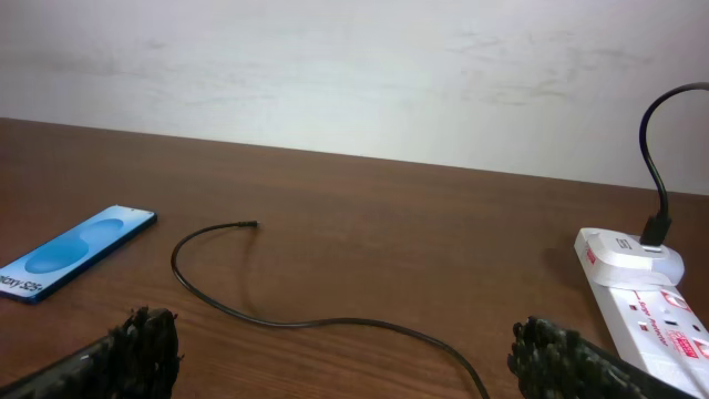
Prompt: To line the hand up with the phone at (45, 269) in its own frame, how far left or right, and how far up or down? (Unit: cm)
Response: left by 30.9 cm and down by 14.3 cm

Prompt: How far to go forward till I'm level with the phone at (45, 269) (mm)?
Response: roughly 222 mm

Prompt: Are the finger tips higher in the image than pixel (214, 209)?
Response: no

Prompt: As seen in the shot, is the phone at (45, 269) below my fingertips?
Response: no

